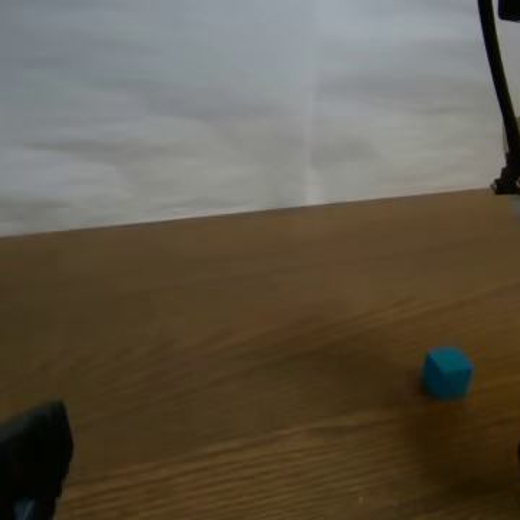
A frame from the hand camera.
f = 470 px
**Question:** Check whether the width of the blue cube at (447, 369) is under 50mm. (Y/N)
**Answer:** Y.

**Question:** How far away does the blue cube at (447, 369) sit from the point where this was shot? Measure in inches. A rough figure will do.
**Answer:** It's 14in away.

